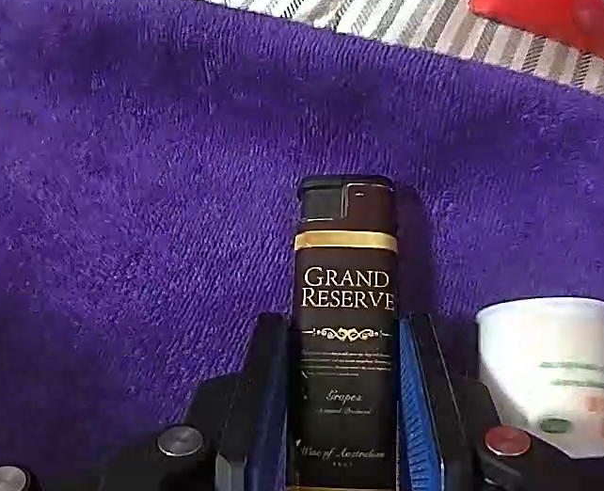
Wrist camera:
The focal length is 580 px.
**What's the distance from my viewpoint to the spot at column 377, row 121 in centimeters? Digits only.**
13.1

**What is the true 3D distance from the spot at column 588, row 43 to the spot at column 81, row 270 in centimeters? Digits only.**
15.8

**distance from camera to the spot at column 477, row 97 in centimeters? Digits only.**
11.8

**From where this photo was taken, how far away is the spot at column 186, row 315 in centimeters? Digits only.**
14.0

